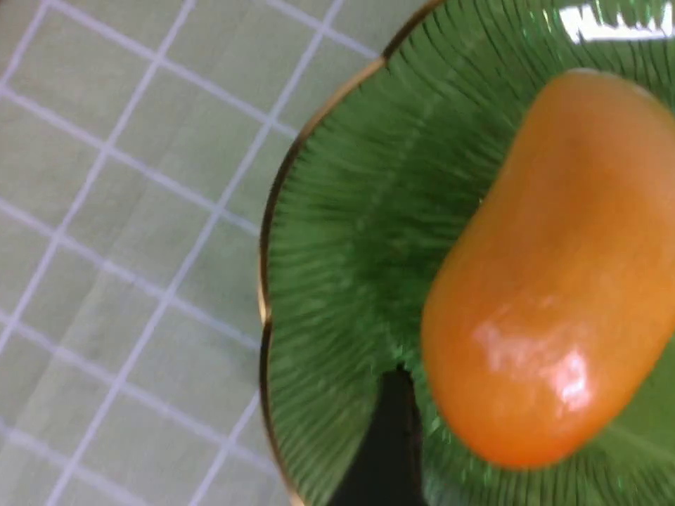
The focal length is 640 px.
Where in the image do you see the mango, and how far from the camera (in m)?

column 568, row 267, 0.153m

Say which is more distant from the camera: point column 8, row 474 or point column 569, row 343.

The farther one is point column 8, row 474.

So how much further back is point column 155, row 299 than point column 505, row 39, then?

The gap is 0.035m.

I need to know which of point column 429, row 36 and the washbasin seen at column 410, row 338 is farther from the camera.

I don't see any washbasin in this image.

